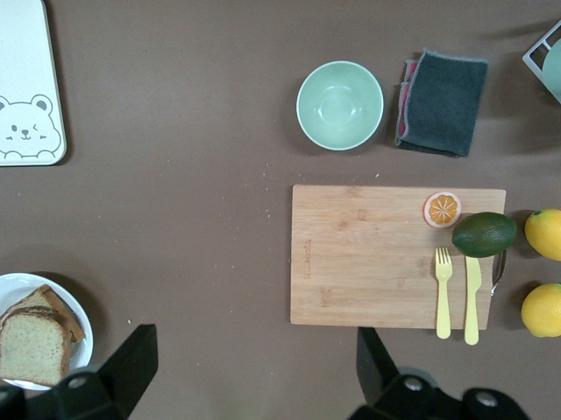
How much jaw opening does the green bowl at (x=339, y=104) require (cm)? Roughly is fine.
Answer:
12cm
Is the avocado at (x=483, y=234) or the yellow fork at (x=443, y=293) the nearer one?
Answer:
The avocado
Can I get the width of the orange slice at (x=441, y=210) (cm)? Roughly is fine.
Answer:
6cm
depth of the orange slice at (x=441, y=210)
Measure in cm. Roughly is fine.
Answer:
52cm
